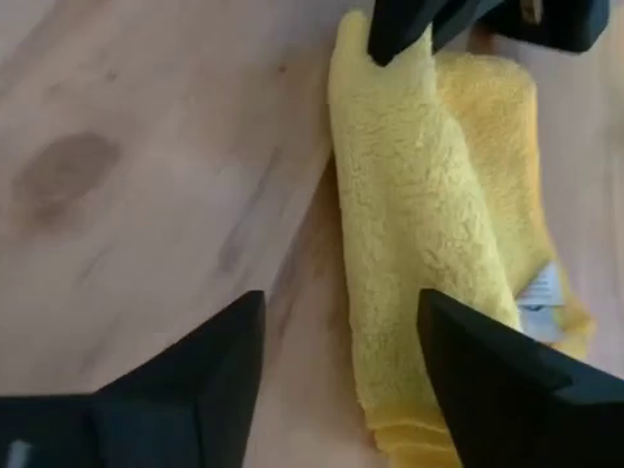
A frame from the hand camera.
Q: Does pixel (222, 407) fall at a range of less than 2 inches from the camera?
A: no
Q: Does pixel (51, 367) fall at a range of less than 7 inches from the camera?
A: yes
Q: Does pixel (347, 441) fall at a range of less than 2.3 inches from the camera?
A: no
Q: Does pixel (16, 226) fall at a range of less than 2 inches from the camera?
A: no
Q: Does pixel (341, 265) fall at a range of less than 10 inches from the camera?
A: yes
